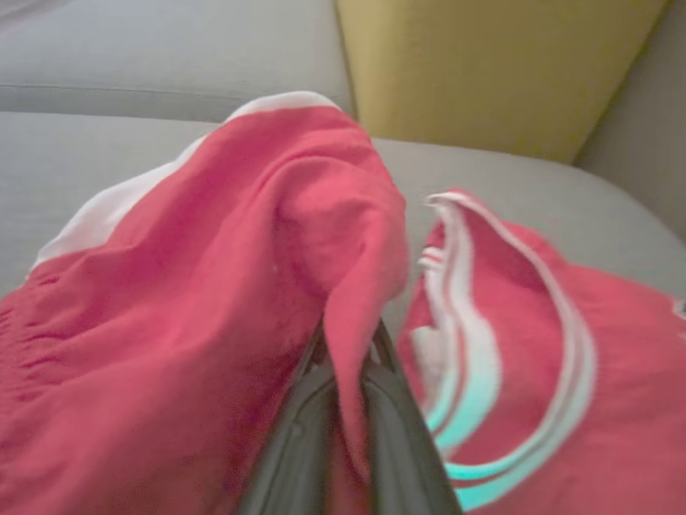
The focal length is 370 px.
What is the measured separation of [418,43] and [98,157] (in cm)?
34.8

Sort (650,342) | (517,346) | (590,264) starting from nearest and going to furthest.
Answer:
(517,346)
(650,342)
(590,264)

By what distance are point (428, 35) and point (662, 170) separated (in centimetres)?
30.7

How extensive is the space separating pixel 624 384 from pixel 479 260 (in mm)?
82

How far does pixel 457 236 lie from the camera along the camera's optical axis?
0.18 metres

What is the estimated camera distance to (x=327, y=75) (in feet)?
1.84

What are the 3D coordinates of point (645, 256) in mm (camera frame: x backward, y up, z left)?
(-271, 1, -231)

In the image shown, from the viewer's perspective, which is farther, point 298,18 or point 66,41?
point 298,18

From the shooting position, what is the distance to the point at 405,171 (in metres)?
0.31

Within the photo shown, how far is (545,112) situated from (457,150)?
0.19 metres

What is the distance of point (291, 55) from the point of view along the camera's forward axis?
1.886 feet

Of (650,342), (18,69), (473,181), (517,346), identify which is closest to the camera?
(517,346)

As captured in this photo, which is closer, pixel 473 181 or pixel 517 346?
pixel 517 346

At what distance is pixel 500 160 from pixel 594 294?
20.2 cm

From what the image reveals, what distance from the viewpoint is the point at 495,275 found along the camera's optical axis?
17.9 cm

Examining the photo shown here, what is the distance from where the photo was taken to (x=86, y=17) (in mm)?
573

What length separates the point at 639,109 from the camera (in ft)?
1.45

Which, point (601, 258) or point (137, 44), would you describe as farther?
point (137, 44)

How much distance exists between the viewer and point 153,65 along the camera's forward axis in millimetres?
497

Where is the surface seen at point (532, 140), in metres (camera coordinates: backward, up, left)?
(-0.488, 0.153, -0.250)

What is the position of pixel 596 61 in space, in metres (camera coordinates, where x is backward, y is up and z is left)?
(-0.424, 0.225, -0.291)

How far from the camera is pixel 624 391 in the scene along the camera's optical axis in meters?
0.15

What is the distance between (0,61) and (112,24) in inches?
6.28
